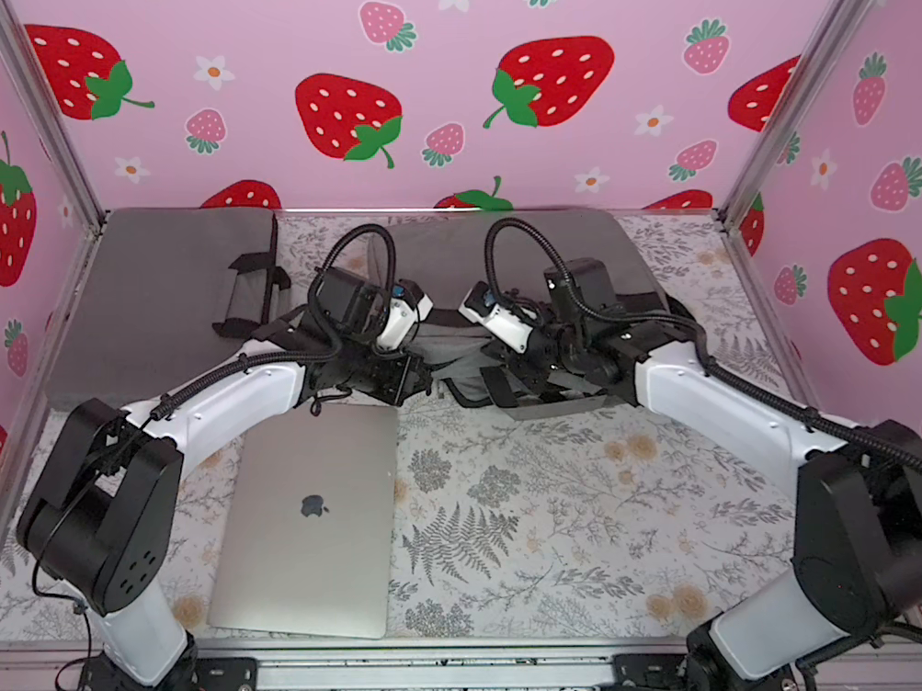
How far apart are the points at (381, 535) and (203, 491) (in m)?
0.250
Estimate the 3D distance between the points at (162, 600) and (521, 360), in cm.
45.6
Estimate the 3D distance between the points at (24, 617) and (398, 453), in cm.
50.4
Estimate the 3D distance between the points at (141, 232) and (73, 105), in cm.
24.2
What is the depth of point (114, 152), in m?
1.163
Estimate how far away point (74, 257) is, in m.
1.235
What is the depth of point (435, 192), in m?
1.250
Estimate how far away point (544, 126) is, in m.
1.131
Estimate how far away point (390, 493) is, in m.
0.895
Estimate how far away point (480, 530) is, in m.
0.878
